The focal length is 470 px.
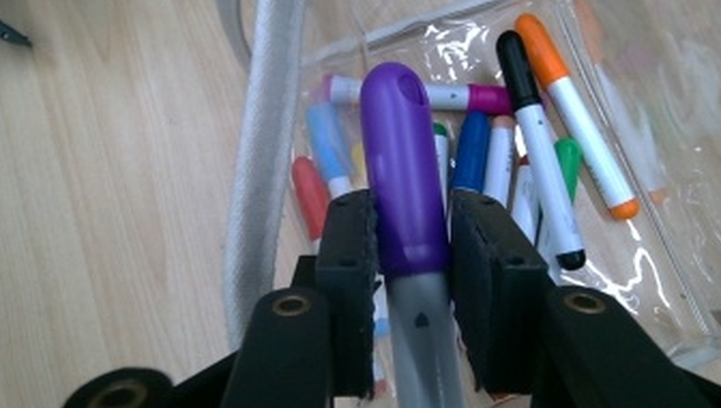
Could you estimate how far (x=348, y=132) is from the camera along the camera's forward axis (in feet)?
0.89

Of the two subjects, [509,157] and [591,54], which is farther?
[591,54]

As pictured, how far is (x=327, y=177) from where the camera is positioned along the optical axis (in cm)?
26.0

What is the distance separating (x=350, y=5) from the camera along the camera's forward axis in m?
0.29

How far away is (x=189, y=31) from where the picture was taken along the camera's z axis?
0.29 meters

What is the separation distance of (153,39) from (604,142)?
0.912ft

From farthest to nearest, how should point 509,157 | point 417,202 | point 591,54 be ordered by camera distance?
1. point 591,54
2. point 509,157
3. point 417,202

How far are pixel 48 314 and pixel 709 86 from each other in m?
0.41

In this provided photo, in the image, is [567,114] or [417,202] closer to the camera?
[417,202]

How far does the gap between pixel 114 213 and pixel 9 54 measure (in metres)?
0.12

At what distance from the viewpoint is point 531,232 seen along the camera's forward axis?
0.25 metres

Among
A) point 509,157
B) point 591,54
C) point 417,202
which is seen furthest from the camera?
point 591,54

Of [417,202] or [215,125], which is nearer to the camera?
[417,202]

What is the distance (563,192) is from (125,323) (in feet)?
0.82

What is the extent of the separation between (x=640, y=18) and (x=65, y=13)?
14.31 inches

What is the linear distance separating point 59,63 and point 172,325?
6.94 inches

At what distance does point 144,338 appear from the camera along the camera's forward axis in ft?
0.86

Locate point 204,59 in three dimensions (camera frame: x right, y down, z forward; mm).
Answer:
(-96, -89, 288)

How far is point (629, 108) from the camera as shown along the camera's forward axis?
278mm

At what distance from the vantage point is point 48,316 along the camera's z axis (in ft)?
0.87

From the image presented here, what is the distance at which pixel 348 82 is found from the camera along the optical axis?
26.9cm

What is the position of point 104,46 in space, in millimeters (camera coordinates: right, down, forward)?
(-159, -98, 290)

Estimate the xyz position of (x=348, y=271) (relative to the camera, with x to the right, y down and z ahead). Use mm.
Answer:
(-2, 11, 74)
